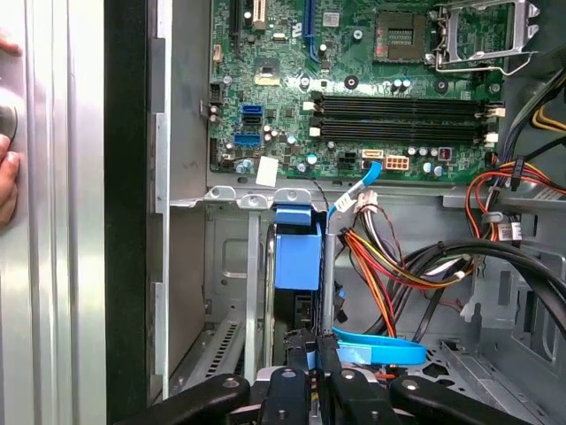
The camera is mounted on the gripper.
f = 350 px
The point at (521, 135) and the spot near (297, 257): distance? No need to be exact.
0.26 m
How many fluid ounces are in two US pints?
Two US pints are 32 US fluid ounces.
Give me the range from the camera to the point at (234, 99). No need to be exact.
0.31 m
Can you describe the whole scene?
The view looks down into an open computer case with a green circuit board at the top and bundles of coloured and black cables on the right. Black gripper parts reach in from the bottom edge, near some bright blue pieces. Part of a person's hand shows at the left edge.
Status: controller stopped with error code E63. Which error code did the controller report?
The controller reported error code E63.
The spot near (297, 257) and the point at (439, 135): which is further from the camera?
the point at (439, 135)
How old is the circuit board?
I can't tell the circuit board's age from this photo.
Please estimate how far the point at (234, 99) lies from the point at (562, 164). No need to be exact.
0.29 m
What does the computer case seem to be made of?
The case seems to be made of grey sheet metal.
